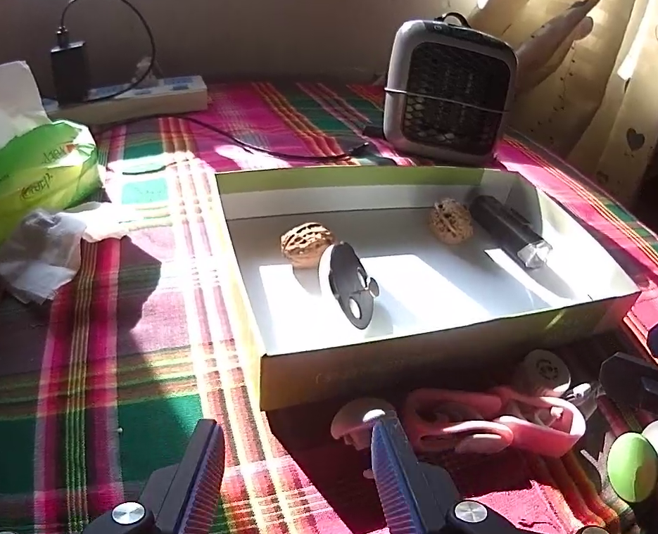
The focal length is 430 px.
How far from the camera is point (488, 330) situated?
18.0cm

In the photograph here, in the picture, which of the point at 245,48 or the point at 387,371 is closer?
the point at 387,371

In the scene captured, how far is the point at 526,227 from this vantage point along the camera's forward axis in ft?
0.93

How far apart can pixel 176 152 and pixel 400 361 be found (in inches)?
10.91

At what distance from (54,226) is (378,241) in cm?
19.9

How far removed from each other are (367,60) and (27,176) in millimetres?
566

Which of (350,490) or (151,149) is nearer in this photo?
(350,490)

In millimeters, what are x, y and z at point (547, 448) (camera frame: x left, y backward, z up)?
(-98, -161, -76)

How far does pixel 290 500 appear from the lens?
14.1cm

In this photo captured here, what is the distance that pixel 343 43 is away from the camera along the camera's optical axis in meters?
0.62

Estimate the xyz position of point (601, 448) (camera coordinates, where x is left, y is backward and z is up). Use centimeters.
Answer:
(-14.0, -17.3, -8.5)

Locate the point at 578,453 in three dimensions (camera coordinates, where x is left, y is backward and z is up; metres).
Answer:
(-0.122, -0.170, -0.085)

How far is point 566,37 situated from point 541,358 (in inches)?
23.71

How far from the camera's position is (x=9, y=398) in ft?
0.49

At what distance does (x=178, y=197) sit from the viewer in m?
0.29

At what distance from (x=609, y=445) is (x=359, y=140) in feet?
1.11

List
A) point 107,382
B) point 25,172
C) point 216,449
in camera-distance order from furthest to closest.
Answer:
point 25,172
point 107,382
point 216,449

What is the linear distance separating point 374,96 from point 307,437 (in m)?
0.52

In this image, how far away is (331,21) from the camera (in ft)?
1.96

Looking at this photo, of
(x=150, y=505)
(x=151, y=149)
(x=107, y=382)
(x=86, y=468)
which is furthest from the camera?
(x=151, y=149)

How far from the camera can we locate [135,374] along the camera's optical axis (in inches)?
6.84

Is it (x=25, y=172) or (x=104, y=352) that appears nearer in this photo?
(x=104, y=352)

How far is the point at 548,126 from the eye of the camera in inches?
30.15
